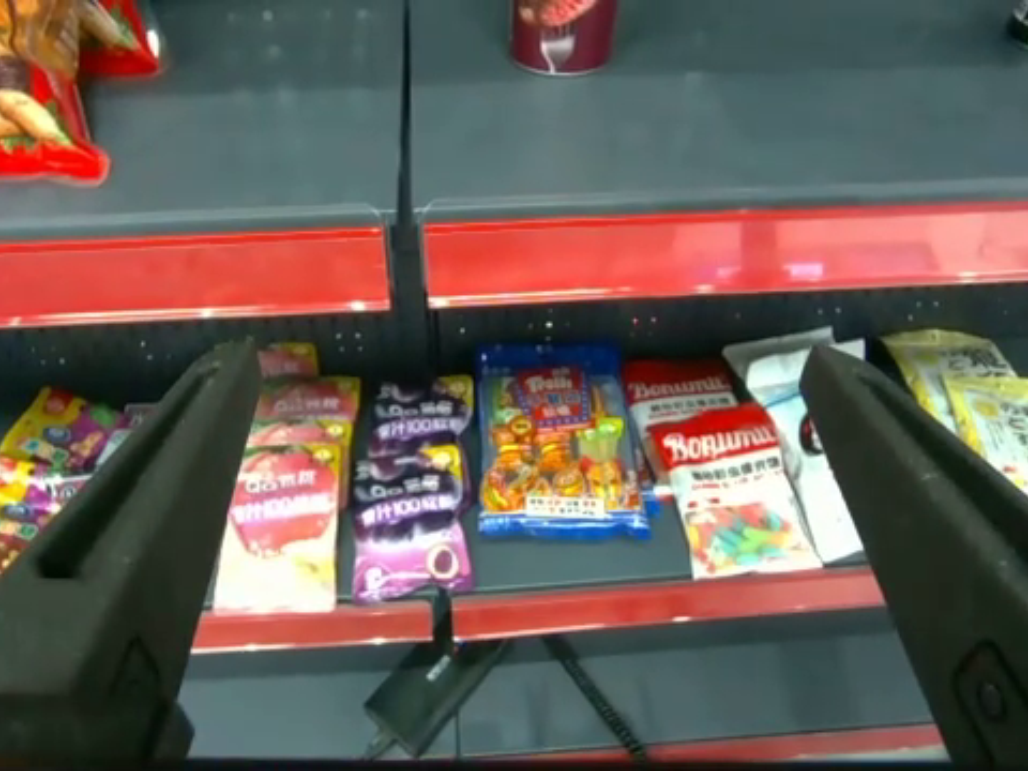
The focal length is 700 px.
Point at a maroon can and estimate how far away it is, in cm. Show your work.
Position in the image: (577, 43)
Endpoints: (510, 37), (611, 37)
Apparent size = 611 - 510 = 101 px
Physical size ≈ 5.9 cm
Distance = focal length · physical size / apparent size = 700 · 5.9 / 101 = 40.9 cm
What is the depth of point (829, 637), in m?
0.936
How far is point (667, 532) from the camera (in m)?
0.634
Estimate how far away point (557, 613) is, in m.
0.611
